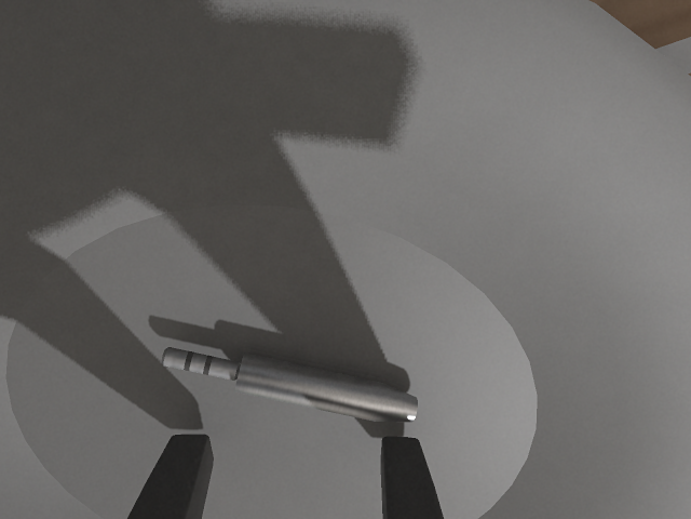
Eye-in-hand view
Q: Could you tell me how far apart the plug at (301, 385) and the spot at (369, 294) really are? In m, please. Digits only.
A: 0.021
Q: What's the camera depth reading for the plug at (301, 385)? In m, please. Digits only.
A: 0.102
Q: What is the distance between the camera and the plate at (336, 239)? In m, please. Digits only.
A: 0.093
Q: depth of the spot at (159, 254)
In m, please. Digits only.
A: 0.095
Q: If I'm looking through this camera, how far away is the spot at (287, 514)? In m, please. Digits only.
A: 0.135
